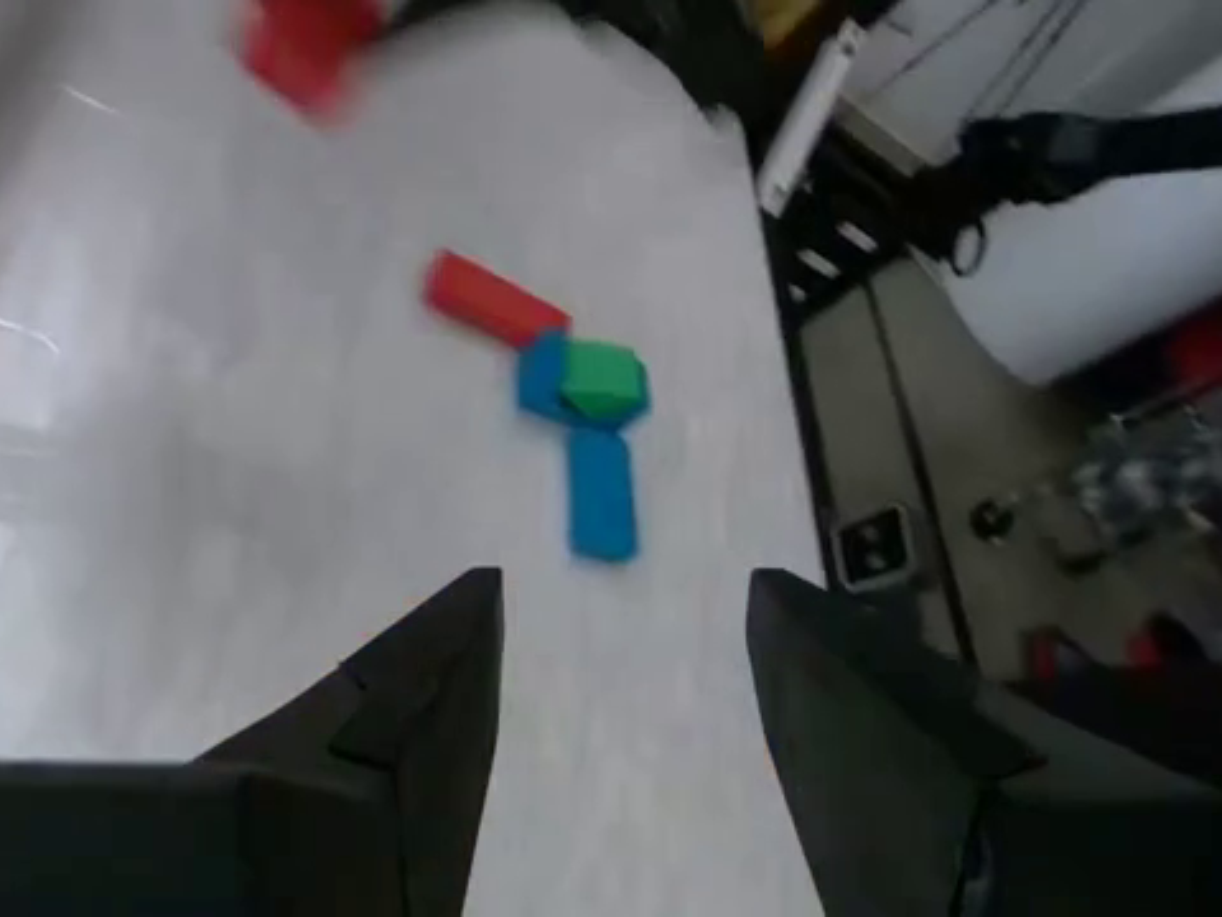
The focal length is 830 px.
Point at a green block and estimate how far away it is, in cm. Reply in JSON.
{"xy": [607, 383], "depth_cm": 38.4}
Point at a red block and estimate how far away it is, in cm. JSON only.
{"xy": [472, 294], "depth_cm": 38.6}
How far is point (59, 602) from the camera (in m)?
0.249
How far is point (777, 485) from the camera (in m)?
0.489
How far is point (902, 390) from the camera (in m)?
2.448
